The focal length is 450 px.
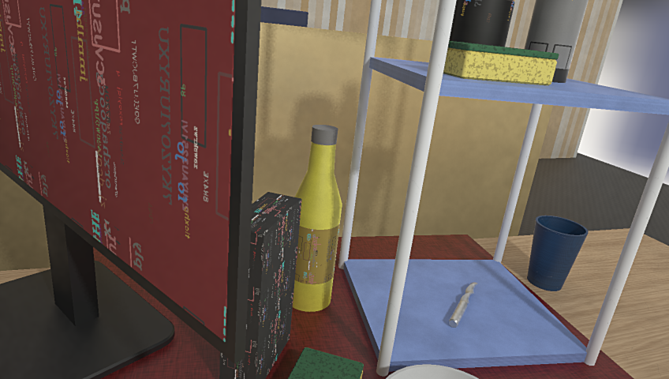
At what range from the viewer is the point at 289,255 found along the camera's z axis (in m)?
0.457

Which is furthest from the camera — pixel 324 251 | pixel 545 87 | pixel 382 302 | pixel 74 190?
pixel 382 302

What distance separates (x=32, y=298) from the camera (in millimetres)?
526

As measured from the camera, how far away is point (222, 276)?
0.262 m

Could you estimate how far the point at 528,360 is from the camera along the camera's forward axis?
521 millimetres

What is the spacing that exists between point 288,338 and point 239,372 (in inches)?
3.62

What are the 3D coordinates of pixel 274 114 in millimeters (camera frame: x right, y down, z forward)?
(-125, -157, 952)

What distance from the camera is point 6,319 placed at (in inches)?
19.19

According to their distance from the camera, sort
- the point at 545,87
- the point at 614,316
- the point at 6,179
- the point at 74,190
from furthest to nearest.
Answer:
the point at 6,179
the point at 614,316
the point at 545,87
the point at 74,190

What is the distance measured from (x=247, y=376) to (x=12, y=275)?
0.368 meters

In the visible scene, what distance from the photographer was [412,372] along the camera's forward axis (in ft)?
1.446

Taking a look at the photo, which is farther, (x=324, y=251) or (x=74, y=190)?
(x=324, y=251)

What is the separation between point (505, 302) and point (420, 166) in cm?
32.1

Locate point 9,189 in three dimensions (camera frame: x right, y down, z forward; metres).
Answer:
(-0.602, -0.001, 0.838)

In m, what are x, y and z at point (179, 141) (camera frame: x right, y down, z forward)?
(-0.090, -0.028, 0.263)

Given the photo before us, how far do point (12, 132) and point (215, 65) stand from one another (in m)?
0.360

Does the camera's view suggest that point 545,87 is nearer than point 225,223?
No

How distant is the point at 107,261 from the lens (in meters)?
0.634

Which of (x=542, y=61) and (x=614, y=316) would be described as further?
(x=614, y=316)

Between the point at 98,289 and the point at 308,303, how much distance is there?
0.258 meters

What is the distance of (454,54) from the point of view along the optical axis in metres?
0.425

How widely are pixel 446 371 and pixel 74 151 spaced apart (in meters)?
0.392

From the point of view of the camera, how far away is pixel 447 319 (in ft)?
1.861
